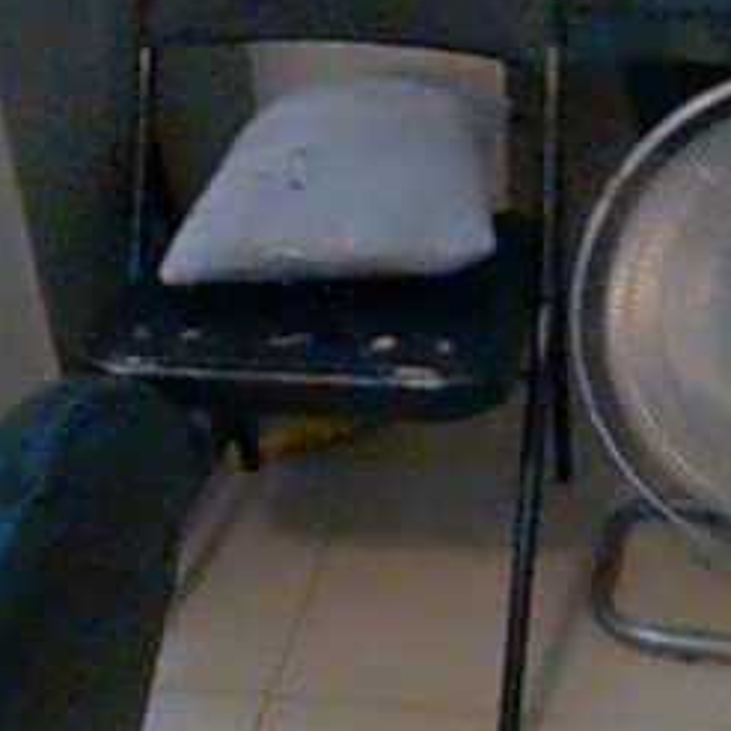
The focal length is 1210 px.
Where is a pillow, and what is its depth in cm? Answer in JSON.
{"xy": [355, 176], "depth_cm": 100.1}
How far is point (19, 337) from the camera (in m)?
1.091
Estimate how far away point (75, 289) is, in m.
1.072
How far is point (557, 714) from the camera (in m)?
1.070
